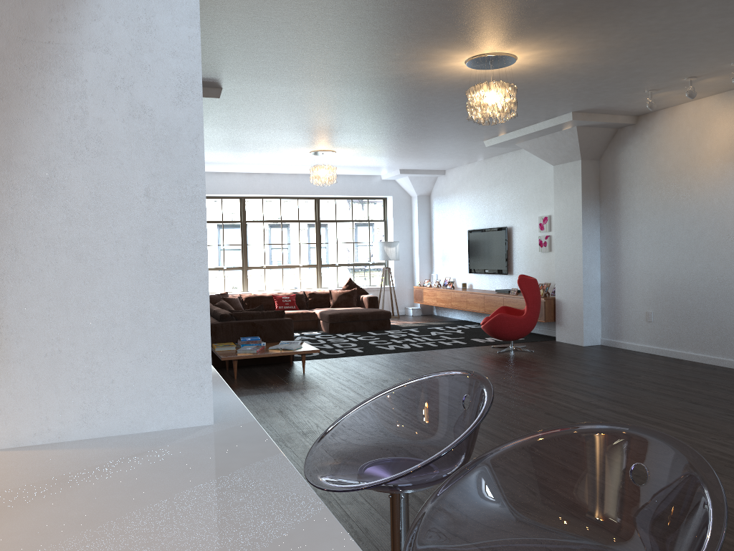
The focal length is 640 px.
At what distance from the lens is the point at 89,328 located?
5.66ft

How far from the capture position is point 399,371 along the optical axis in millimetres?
7179

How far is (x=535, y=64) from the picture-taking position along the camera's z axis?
569 centimetres

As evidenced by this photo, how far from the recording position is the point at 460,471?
128cm

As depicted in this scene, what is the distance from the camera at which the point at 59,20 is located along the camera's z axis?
5.51 feet

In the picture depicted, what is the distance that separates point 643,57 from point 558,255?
396 centimetres

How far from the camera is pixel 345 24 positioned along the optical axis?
4.57m

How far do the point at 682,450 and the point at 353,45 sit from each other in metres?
4.54

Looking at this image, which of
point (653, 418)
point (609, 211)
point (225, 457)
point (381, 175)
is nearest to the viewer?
point (225, 457)

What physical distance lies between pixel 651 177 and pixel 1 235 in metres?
7.75

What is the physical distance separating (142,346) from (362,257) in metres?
12.0

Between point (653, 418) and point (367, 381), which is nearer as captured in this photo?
point (653, 418)

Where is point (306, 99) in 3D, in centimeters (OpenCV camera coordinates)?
(-64, -186, 673)

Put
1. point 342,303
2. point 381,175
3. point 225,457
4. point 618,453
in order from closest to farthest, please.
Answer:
point 618,453 < point 225,457 < point 342,303 < point 381,175

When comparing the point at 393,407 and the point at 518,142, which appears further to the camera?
the point at 518,142

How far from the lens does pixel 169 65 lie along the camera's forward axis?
178cm

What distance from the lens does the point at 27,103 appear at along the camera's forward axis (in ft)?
5.44

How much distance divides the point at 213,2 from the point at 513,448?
3.76m

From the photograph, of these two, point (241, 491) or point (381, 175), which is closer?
point (241, 491)

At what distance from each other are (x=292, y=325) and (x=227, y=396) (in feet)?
19.0

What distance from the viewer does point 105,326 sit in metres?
1.74

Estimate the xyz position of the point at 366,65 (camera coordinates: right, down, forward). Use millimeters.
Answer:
(-3, -1840, 5579)

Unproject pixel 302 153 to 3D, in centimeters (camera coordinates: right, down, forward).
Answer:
(-104, -198, 1035)
